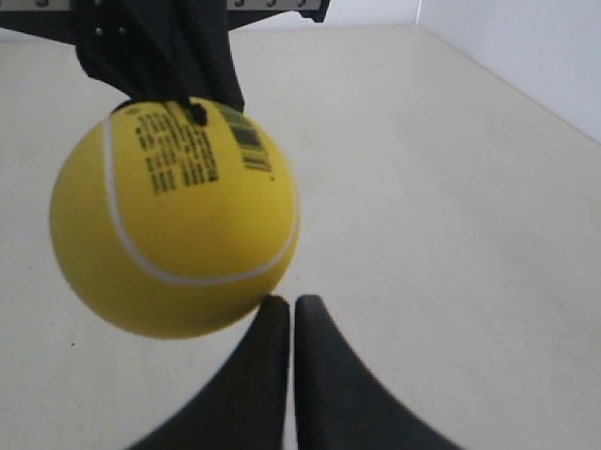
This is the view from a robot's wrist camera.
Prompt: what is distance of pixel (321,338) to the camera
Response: Roughly 9.5 cm from the viewpoint.

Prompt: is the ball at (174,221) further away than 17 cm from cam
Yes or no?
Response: No.

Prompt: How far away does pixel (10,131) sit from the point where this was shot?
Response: About 51.7 cm from the camera.

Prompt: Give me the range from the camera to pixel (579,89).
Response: The camera is 56.4 cm from pixel (579,89).

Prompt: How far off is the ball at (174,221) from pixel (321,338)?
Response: Roughly 3.5 cm in a straight line.

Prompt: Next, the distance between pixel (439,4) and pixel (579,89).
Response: The distance is about 34.0 cm.

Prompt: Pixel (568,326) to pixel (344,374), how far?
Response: Straight line: 29.8 cm.

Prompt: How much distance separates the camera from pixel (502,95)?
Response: It's about 64.8 cm away.

